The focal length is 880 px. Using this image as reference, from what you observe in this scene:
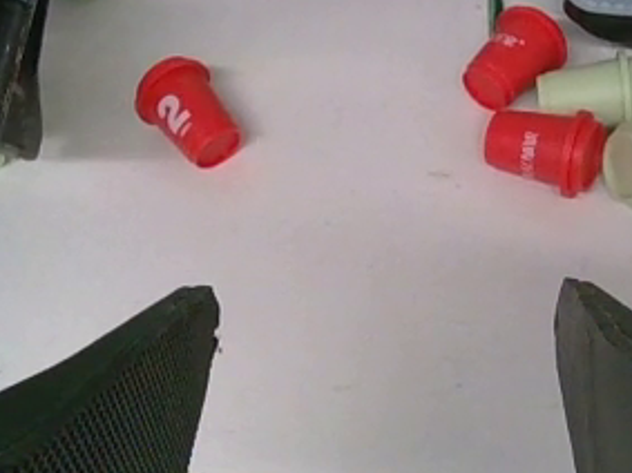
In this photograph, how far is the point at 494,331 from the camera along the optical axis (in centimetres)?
33.2

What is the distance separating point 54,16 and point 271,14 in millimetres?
112

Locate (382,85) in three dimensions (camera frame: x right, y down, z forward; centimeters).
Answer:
(3.2, -7.1, 40.8)

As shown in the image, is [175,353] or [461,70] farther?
[461,70]

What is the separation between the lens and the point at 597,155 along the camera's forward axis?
35.3cm

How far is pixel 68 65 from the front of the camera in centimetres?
43.6

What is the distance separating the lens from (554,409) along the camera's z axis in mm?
312

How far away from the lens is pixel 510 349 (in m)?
0.327

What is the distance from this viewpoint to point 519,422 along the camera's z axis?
31.0cm

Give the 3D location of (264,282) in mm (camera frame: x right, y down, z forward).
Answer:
(-20, 18, 355)

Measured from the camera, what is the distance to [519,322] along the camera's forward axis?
33.3cm

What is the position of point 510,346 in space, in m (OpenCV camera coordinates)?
(0.073, 0.042, 0.328)

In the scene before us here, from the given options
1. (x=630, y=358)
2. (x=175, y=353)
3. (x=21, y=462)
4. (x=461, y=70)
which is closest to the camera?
(x=21, y=462)

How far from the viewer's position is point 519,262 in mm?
347

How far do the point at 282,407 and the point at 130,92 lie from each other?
17.9cm

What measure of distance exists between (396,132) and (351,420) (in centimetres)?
13.6

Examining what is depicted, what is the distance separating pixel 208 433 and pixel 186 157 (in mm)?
121

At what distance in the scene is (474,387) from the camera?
1.050 feet

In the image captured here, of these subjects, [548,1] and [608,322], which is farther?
[548,1]

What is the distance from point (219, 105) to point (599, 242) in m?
0.170

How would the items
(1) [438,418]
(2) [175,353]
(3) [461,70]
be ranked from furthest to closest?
(3) [461,70] > (1) [438,418] > (2) [175,353]

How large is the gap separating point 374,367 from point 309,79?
15.2cm
